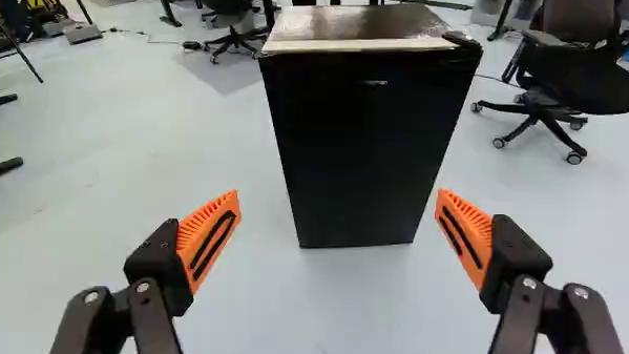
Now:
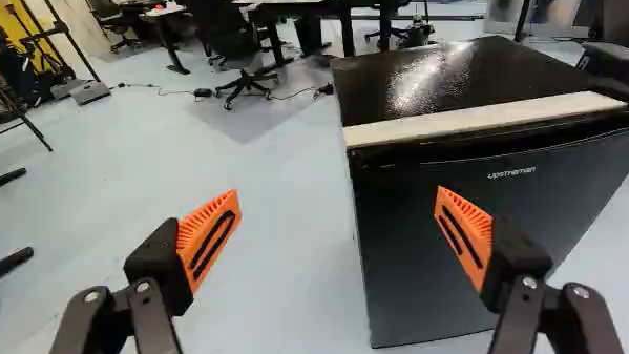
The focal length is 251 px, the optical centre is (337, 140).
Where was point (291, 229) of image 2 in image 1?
[254, 163]
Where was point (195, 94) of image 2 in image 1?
[184, 45]
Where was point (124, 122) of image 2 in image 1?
[113, 64]
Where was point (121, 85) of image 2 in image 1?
[113, 30]
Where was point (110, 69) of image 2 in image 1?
[103, 14]
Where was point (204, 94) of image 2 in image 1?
[192, 46]
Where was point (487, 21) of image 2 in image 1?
[475, 12]
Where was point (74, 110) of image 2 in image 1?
[65, 48]
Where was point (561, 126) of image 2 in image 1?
[406, 53]
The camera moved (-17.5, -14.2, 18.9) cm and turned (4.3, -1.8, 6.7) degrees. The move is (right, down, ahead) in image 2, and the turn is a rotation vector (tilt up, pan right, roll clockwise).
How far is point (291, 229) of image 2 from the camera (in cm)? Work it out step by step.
Match in image 1: (254, 163)
Lens distortion: small
Corrected for the turn = (254, 163) rotated by (-4.3, 1.8, -6.7) degrees = (266, 191)
Parallax in y = 191 - 229 = -38 px
Pixels from centre = 191 - 140 = 51 px
Depth = (focal length * move down - pixels from centre * move ahead) / parallax = (251 * (-14.2) - 51 * 18.9) / (-38) = (-3564.2 - 963.9) / (-38) = -4528.1 / (-38) = 119.2 cm
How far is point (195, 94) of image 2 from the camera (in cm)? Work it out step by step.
Match in image 1: (184, 45)
Lens distortion: small
Corrected for the turn = (184, 45) rotated by (-4.3, 1.8, -6.7) degrees = (189, 85)
Parallax in y = 85 - 94 = -9 px, too small to triangulate
Depth by eye: about 275.2 cm
